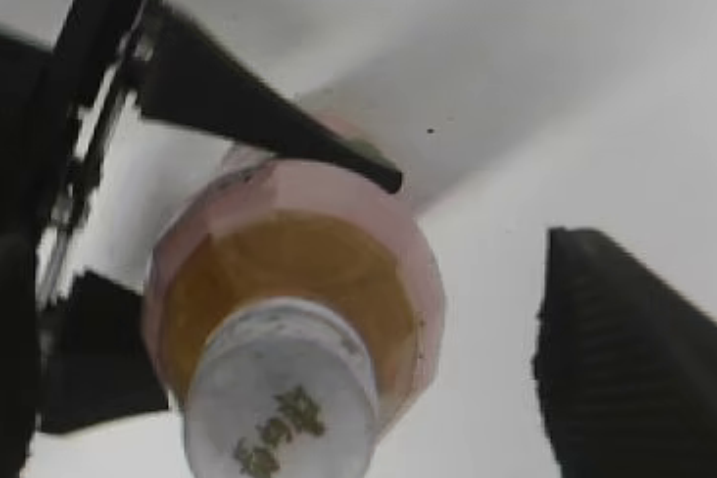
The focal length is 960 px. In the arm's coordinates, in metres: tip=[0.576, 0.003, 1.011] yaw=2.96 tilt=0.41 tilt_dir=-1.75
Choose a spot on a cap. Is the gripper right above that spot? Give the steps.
Cap: pixel (279, 433)
Going straight down, the gripper lands at: (292, 242)
Offset right in the picture ≈ -0.002 m
Offset up in the picture ≈ -0.021 m
Picture right, in the arm's axes = (cos(yaw), sin(yaw)) = (cos(2.96), sin(2.96)) = (-0.984, 0.181)
Picture up, in the arm's axes = (-sin(yaw), cos(yaw)) = (-0.181, -0.984)
Move = offset right * picture right + offset up * picture up = -0.002 * (-0.984, 0.181) + (-0.021) * (-0.181, -0.984) = (0.006, 0.020) m
Target = tip + move = (0.576, 0.003) + (0.006, 0.020) = (0.582, 0.023) m
Length of the move = sqrt(0.006^2 + 0.020^2) = 0.021 m
Lined up (within 0.02 m)? 0.021 >= 0.02, so no
